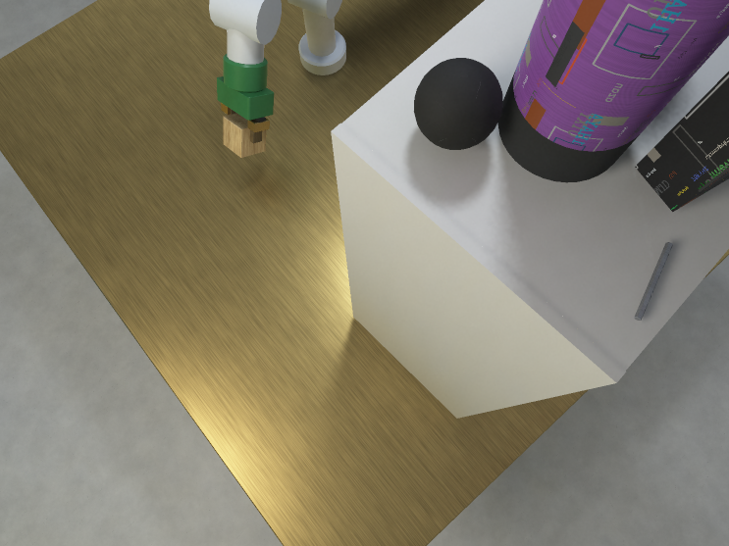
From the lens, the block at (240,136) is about 87.0 cm away.
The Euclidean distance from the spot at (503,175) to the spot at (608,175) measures 7.1 cm.
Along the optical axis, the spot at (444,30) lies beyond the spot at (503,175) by 75.2 cm.
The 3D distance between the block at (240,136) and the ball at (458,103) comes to 63.2 cm.
